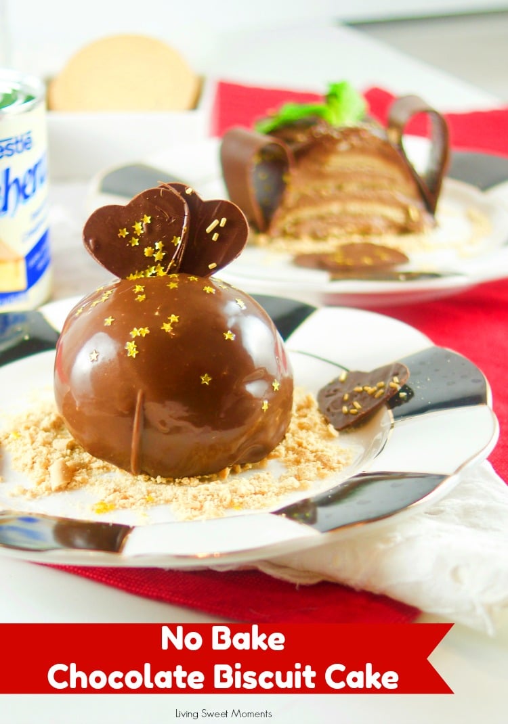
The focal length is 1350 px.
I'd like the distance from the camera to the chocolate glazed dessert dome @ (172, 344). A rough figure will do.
0.42 m
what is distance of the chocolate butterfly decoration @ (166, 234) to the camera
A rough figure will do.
0.44 m
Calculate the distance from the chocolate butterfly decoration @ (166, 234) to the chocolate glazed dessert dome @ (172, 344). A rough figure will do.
0.04 m
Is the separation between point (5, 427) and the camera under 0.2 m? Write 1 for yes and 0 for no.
0
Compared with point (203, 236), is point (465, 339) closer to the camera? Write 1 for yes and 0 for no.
0
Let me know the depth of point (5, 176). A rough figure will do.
0.52 m
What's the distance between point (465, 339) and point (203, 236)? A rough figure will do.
0.16 m
